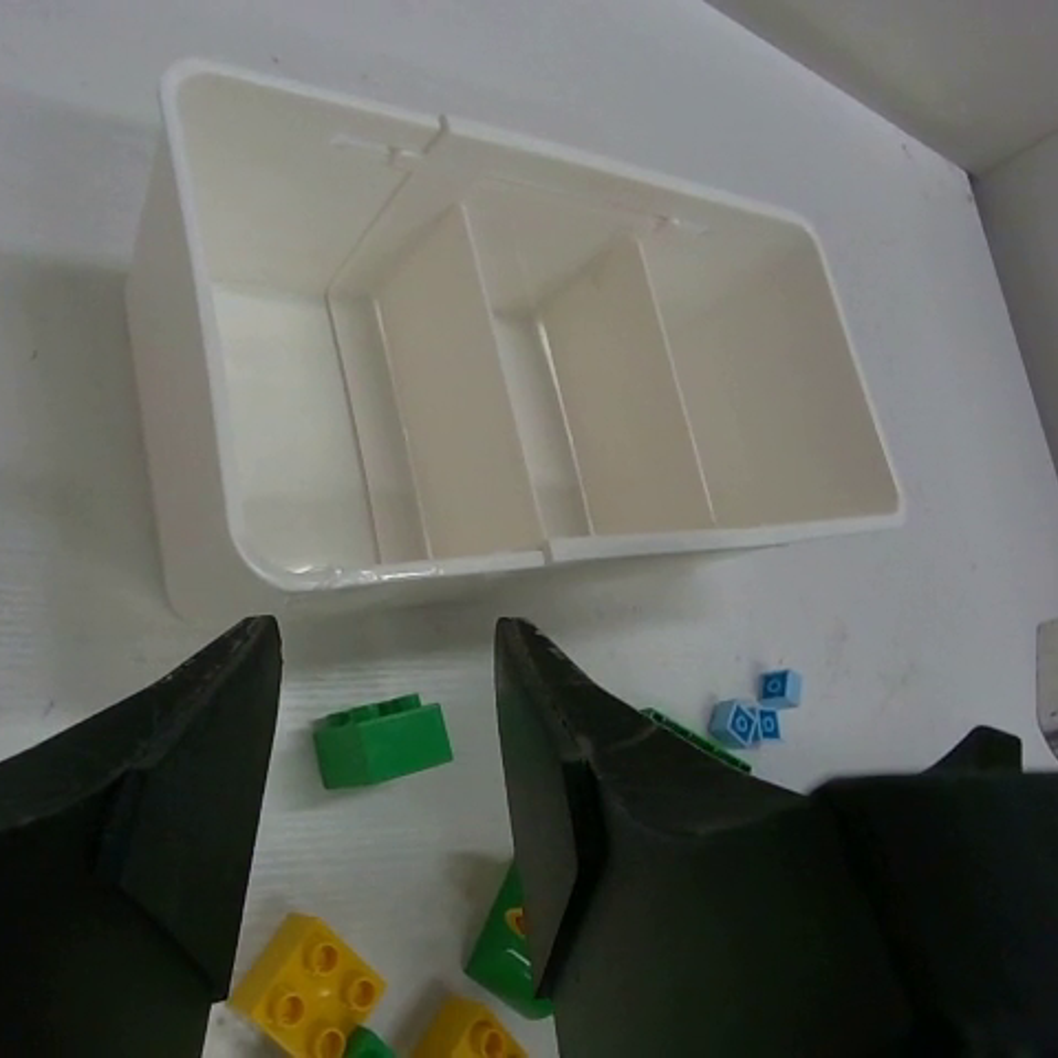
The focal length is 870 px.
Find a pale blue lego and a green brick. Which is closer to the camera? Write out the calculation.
Pale blue lego: pixel (783, 688), depth ≈ 40.8 cm
Green brick: pixel (386, 739), depth ≈ 26.4 cm
Depths: 26.4 < 40.8
Closer: green brick
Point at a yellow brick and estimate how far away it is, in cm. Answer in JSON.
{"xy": [307, 990], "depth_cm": 24.2}
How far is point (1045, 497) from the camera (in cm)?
66.6
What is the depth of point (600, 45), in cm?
50.0
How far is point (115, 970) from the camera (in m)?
0.073
